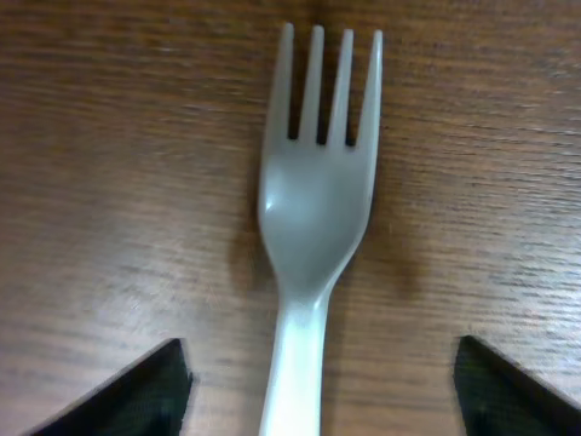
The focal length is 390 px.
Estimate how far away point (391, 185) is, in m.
0.092
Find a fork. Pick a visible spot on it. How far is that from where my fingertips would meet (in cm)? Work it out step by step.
Where the fingertips would meet: at (322, 358), depth ≈ 9.5 cm
Fork: at (317, 177), depth ≈ 8.5 cm
Forward = object depth - fingertip depth = 8.5 - 9.5 = -1.0 cm
Right of the fingertips ≈ -0.1 cm
Down from the fingertips ≈ -4.3 cm
Distance = sqrt(forward^2 + right^2 + down^2) = sqrt((-1.0)^2 + (-0.1)^2 + (-4.3)^2) = 4.4 cm
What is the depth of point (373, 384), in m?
0.120
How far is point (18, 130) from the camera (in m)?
0.091
